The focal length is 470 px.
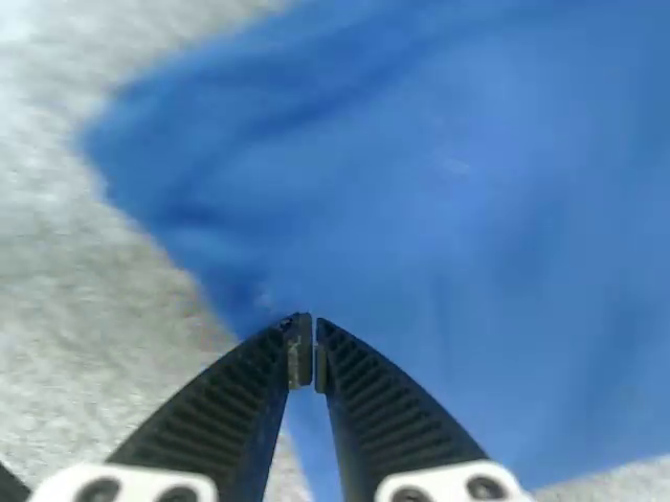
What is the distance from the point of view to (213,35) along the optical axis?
117 millimetres

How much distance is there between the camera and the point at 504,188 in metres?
0.140

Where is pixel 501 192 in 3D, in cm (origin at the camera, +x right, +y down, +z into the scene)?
(4.7, -1.7, 14.1)

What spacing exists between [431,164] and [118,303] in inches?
4.47

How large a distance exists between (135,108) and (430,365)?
123 mm

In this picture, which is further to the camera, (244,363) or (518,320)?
(518,320)

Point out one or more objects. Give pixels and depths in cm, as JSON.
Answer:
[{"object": "blue shirt", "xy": [451, 209], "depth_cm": 14.3}]

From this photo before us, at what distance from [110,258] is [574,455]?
0.636 feet

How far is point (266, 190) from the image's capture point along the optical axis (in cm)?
13.9

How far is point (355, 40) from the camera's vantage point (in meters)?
0.118

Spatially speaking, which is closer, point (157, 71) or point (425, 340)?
point (157, 71)

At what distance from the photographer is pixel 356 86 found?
12.4 centimetres

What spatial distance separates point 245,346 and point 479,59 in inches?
3.70

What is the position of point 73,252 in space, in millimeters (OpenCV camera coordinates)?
(-87, 0, 151)

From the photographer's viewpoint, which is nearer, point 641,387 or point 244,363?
point 244,363

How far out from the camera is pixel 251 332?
0.544 ft

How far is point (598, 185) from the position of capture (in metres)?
0.139

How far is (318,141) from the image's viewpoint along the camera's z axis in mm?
132
